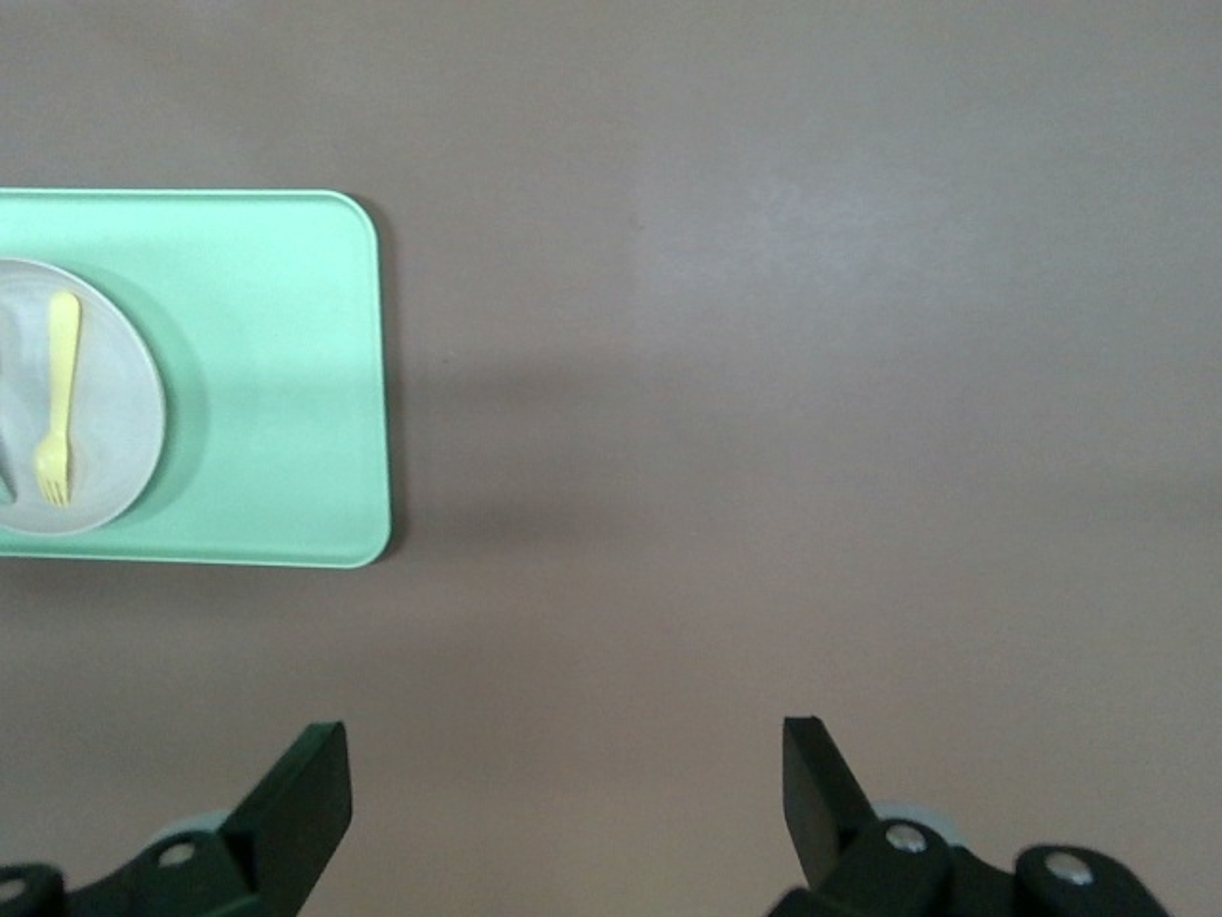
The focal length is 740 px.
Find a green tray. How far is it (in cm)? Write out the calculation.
Location: (249, 287)
Edges: (195, 191), (195, 560)
Apparent size = 560 - 191 = 369 px
Actual size ≈ 26.8 cm
Distance from the camera = focal length · actual size / apparent size = 740 · 26.8 / 369 = 53.7 cm
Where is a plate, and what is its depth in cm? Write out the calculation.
Location: (117, 434)
Edges: (83, 281), (83, 532)
Apparent size = 532 - 281 = 251 px
Actual size ≈ 18.4 cm
Distance from the camera = focal length · actual size / apparent size = 740 · 18.4 / 251 = 54.2 cm
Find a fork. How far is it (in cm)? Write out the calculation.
Location: (52, 449)
Edges: (51, 502), (63, 291)
Apparent size = √((63 - 51)² + (502 - 291)²) = 211 px
Actual size ≈ 15.8 cm
Distance from the camera = focal length · actual size / apparent size = 740 · 15.8 / 211 = 55.4 cm
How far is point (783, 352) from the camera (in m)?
0.501
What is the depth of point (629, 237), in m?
0.492
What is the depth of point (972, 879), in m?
0.101
